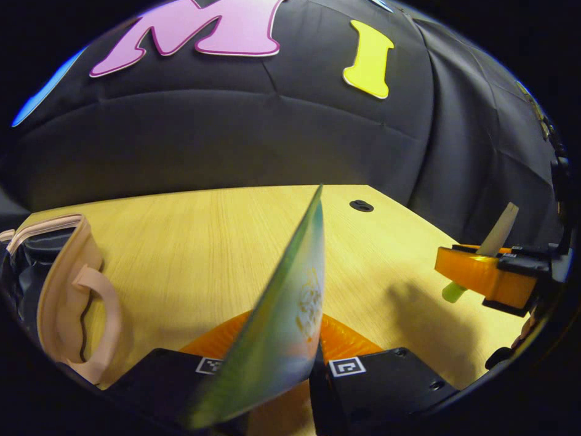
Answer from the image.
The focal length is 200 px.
The spot at (178,300) is how far from the camera? Use a full sentence.
Answer:
The estimated depth of the spot at (178,300) from the camera is 16.8 centimetres.
What distance is there between the spot at (337,236) and the spot at (410,111)? Use a full sentence.
Answer:
Taking depth into account, the spot at (337,236) and the spot at (410,111) are 50.4 centimetres apart.
Identify whichever of the spot at (261,215) and the spot at (189,231) lies farther from the camera. Use a full sentence.
Answer:
Of the spot at (261,215) and the spot at (189,231), the more remote from the camera is the spot at (261,215).
